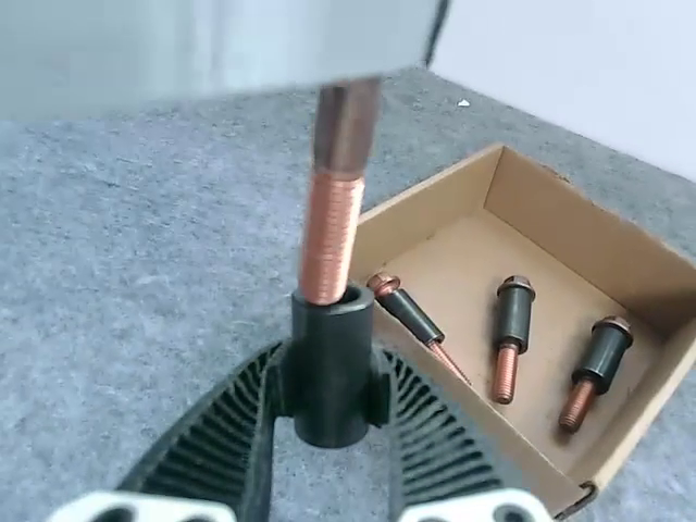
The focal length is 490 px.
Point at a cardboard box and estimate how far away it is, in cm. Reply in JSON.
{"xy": [498, 216], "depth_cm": 33.6}
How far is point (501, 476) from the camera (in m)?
0.082
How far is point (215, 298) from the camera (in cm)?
26.3
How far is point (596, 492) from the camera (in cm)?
16.8
